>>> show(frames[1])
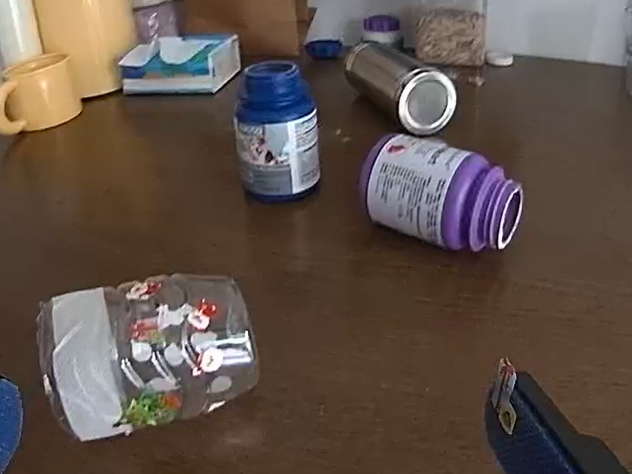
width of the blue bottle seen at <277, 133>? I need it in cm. The blue bottle seen at <277, 133> is roughly 6.2 centimeters across.
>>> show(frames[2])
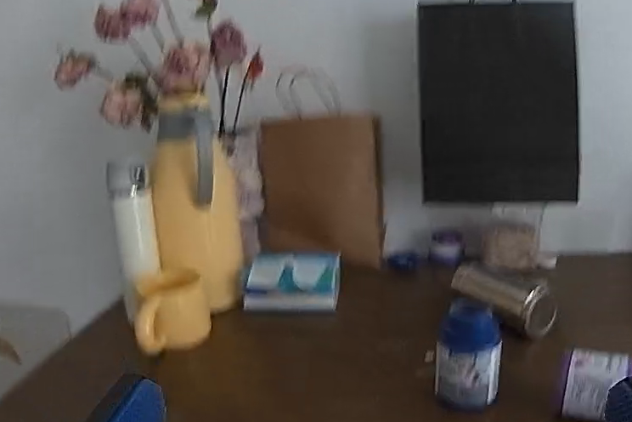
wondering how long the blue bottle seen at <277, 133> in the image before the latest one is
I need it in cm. At full length, the blue bottle seen at <277, 133> in the image before the latest one measures close to 10.6 centimeters.
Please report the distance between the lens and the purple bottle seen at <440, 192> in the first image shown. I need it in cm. The purple bottle seen at <440, 192> in the first image shown lies at roughly 32.3 centimeters from the camera.
